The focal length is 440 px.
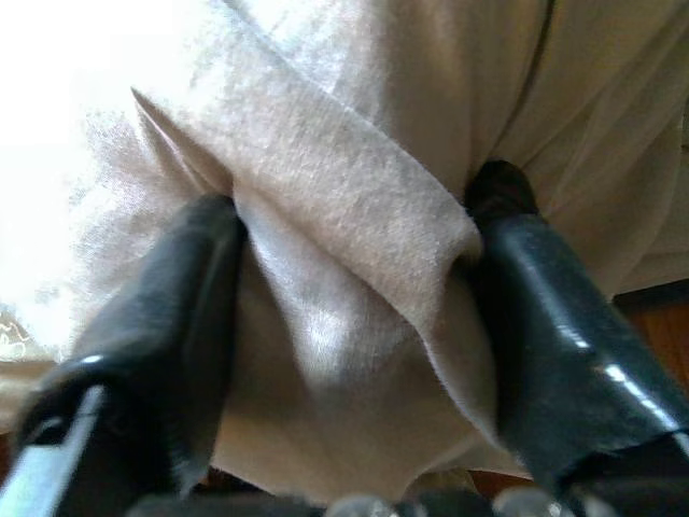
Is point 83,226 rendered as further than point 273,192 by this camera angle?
Yes

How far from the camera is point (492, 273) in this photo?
2.61 inches

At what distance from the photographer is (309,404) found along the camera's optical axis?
0.076 metres

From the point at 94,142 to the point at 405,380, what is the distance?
8.0cm

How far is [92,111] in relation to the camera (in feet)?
0.292

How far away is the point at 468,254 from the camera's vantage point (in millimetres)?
64

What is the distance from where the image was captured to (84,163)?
0.312ft

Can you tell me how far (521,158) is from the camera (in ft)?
0.300

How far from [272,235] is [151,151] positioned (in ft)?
0.107

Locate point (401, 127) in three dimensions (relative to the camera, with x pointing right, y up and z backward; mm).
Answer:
(8, 19, -64)

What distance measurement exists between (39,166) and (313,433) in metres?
0.089

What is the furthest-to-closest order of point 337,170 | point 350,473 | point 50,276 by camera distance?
point 50,276, point 350,473, point 337,170

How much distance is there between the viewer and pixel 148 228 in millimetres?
90

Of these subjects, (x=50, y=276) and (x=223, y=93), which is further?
(x=50, y=276)

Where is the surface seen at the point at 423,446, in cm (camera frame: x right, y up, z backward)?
(1.4, -3.5, -8.0)

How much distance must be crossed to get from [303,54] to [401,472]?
0.244 feet

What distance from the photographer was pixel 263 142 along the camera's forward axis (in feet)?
0.203

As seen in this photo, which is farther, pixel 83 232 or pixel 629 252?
pixel 629 252

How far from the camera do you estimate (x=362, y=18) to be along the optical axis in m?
0.062

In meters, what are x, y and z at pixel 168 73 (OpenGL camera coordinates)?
(-0.028, 0.028, -0.067)

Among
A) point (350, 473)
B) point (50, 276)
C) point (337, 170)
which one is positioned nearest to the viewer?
point (337, 170)

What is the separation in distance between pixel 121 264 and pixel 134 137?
2.7 cm

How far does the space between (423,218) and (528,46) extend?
4.3cm
